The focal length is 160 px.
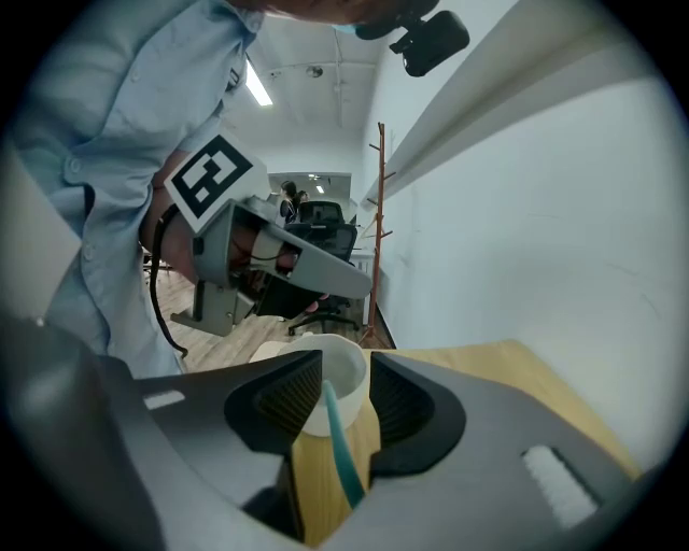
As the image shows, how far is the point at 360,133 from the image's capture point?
2644 mm

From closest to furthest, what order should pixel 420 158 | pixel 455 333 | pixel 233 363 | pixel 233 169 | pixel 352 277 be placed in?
pixel 233 169, pixel 352 277, pixel 455 333, pixel 420 158, pixel 233 363

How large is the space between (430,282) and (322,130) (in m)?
3.625

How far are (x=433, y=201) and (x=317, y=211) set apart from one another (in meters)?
0.664

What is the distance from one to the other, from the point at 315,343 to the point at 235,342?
1446 millimetres

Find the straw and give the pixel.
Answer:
(342,452)

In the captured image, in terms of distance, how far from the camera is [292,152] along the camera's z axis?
2819 millimetres

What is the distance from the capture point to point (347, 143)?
271.7 cm

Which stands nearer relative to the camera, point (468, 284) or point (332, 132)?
point (468, 284)

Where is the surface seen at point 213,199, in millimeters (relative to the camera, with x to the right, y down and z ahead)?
(-82, -46, 79)

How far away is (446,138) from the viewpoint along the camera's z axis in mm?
531

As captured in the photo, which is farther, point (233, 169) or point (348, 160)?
point (348, 160)

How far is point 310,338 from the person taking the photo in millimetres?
189

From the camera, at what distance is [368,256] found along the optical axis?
4.387 feet

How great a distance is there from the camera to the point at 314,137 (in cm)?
271.2

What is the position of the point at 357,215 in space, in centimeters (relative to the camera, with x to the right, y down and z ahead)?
(22.1, -114.9, 313.1)

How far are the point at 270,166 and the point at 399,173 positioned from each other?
3.077 m

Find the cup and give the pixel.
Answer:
(336,377)

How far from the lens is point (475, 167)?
41.1cm
